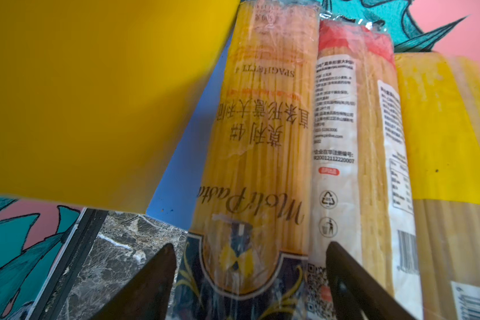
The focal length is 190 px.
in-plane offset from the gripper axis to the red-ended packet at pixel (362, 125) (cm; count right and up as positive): [7.8, 3.8]
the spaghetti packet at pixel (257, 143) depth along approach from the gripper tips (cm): 4.3
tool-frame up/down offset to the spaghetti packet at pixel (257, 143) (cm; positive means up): 3.5
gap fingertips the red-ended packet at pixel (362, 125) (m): 0.107
